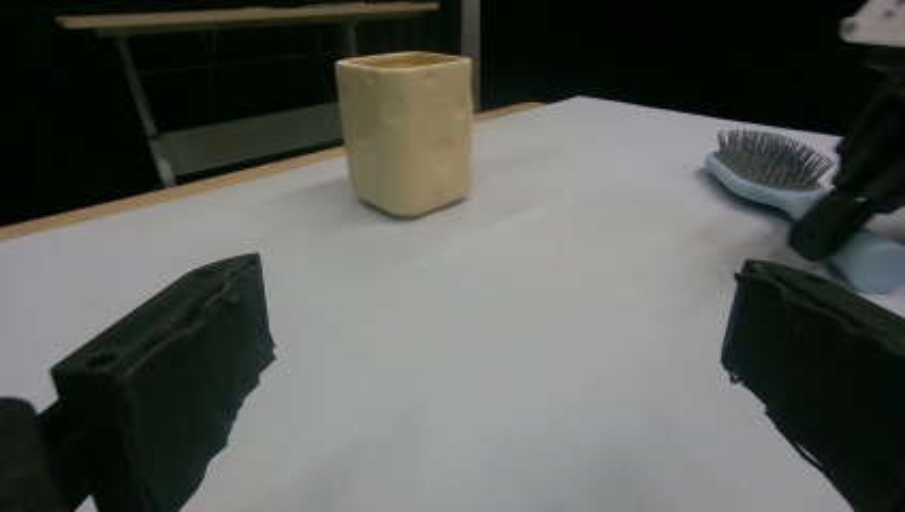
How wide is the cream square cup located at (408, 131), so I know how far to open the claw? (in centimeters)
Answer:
~10.0 centimeters
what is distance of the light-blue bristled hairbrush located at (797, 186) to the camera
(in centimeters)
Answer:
~37.1 centimeters
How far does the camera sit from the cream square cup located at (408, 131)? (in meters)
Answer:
~0.326 meters
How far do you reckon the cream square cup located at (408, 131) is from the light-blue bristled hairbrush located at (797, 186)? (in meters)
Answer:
~0.314 meters
